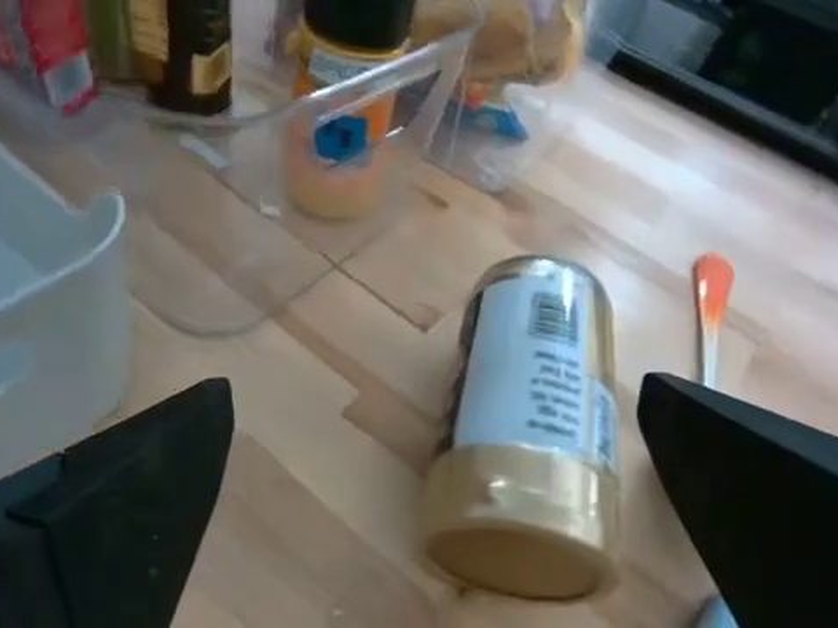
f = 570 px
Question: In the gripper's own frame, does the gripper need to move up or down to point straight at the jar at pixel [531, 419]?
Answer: Down

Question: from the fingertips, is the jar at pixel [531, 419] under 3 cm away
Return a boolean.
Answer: False

